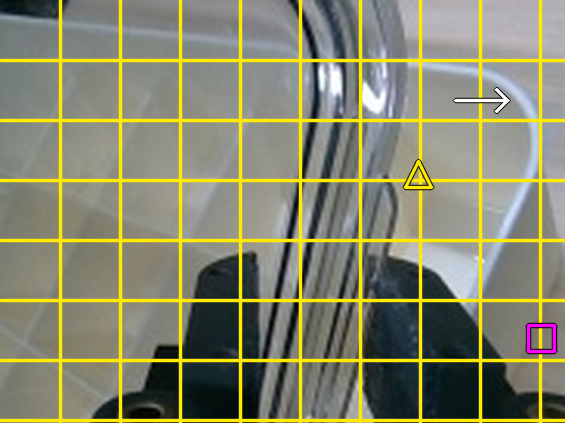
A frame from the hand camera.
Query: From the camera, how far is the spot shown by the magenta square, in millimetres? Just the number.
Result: 217
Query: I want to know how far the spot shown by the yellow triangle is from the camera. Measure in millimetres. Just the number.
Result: 243
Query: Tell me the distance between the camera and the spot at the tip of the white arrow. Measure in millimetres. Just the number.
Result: 174
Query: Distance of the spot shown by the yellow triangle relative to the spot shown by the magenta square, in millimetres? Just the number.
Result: 70
